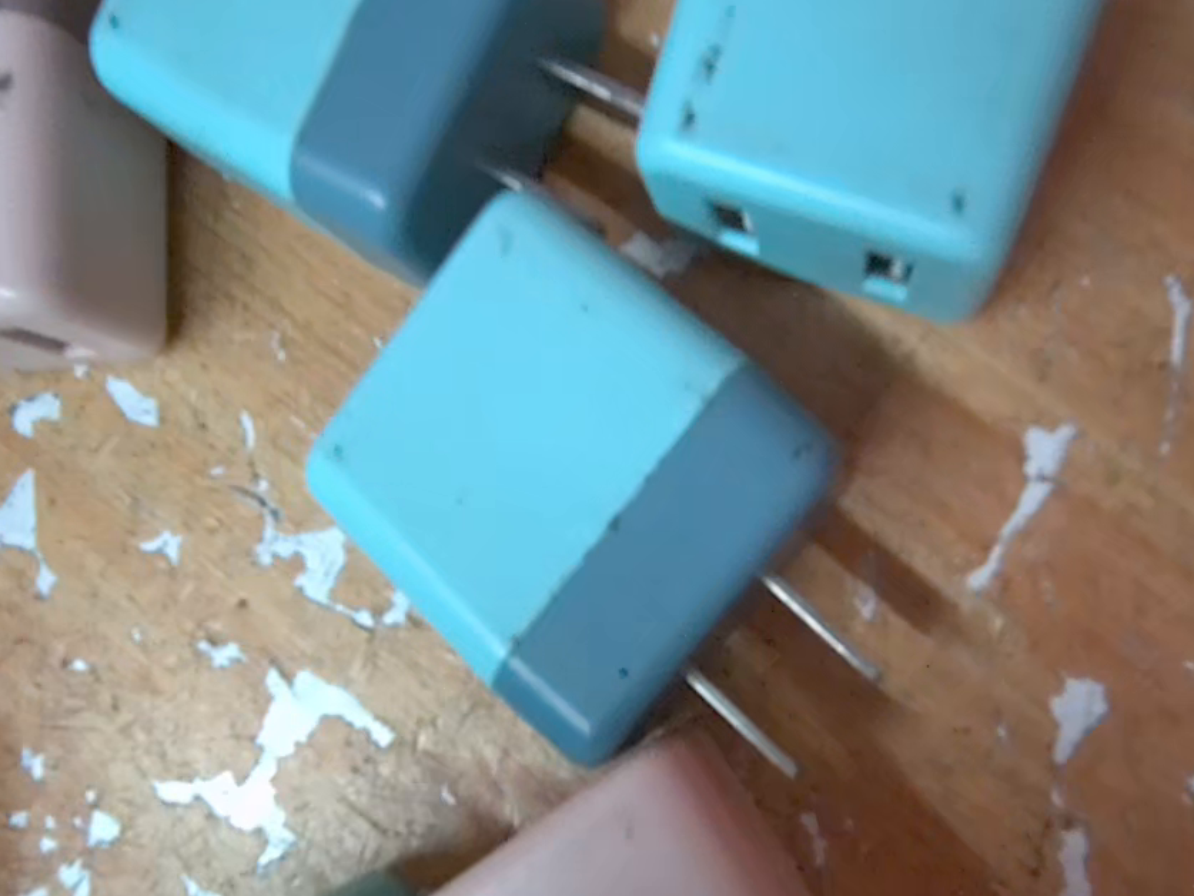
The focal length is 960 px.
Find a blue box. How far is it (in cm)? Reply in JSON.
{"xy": [559, 464], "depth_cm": 9.7}
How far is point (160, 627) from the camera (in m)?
0.13
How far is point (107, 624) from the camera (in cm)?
13.5
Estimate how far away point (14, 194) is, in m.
0.11
